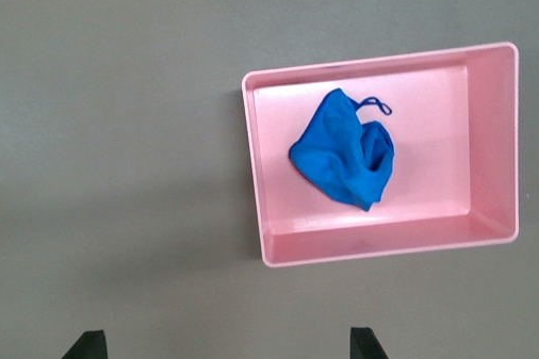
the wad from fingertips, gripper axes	Right 131 mm / up 49 mm / forward 386 mm.
